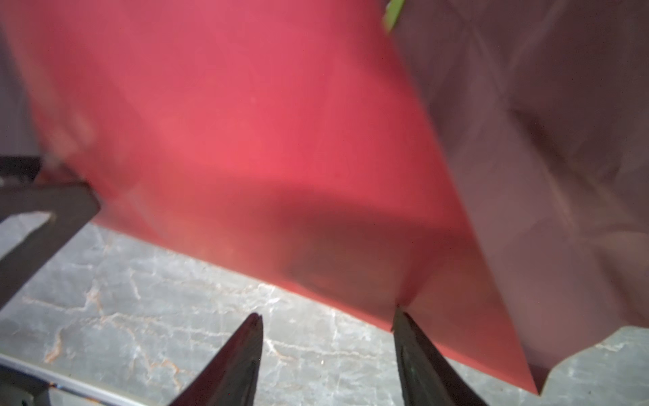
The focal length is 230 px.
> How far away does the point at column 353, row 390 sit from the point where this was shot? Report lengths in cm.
The depth is 15.2 cm.
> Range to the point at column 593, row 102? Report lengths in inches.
The depth is 3.8 in.
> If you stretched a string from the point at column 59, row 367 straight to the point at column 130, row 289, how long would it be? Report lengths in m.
Around 0.119 m.
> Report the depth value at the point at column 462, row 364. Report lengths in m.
It's roughly 0.136 m from the lens.
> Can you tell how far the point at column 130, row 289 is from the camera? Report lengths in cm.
16.0 cm or so.
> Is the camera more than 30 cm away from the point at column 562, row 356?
No
